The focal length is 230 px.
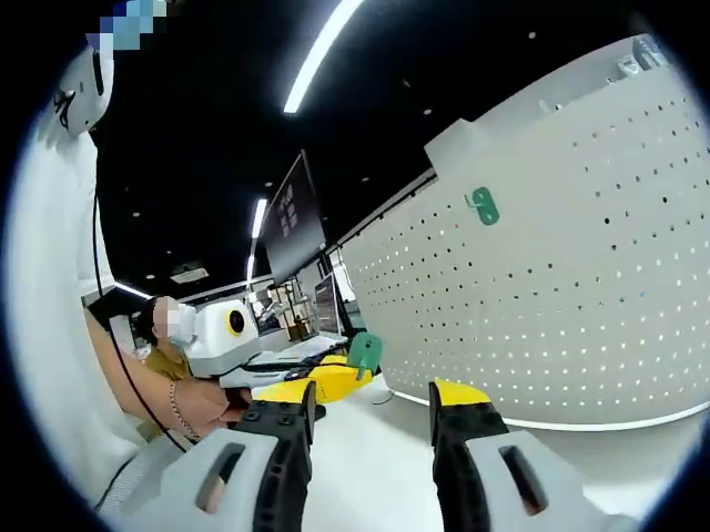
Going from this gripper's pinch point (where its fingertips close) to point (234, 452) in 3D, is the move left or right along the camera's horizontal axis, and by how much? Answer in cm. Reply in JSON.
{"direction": "left", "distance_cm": 5.3}

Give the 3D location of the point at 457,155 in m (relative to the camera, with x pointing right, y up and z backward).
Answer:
(1.091, 1.432, -2.474)

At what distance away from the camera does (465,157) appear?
7.874ft

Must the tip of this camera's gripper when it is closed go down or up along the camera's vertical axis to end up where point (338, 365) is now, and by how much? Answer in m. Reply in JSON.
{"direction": "down", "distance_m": 0.022}

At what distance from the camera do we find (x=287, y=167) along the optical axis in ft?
8.505

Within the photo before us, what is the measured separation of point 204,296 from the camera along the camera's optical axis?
474.9cm

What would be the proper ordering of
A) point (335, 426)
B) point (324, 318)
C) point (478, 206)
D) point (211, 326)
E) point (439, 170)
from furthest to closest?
point (439, 170) > point (324, 318) > point (335, 426) > point (478, 206) > point (211, 326)

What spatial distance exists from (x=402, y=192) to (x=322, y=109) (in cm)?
230.8

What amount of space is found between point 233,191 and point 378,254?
3026 millimetres

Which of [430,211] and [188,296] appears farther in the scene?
[188,296]

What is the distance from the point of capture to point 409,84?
1859 mm

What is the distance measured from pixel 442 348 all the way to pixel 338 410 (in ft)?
1.080

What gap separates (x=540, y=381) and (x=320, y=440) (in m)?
0.412

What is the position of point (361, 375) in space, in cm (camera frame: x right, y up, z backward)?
(-0.6, -8.3, -17.6)

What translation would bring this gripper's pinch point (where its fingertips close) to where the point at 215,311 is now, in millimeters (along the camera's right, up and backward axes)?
(-159, 17, -63)

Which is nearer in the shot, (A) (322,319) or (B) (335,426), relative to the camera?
(B) (335,426)

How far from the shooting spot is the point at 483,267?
263 mm

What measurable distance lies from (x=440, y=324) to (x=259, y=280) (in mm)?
5720

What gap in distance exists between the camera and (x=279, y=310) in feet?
15.655

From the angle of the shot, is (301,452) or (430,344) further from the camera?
(430,344)

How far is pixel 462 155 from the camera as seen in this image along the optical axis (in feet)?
7.960

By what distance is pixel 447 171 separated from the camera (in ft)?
8.677

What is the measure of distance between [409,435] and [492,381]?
174 mm

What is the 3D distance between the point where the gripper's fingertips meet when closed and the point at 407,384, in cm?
38.2

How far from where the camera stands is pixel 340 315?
97.9cm

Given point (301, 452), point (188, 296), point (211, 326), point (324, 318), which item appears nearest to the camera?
point (301, 452)

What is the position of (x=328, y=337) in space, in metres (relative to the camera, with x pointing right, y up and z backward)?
(-0.164, -0.270, -0.940)
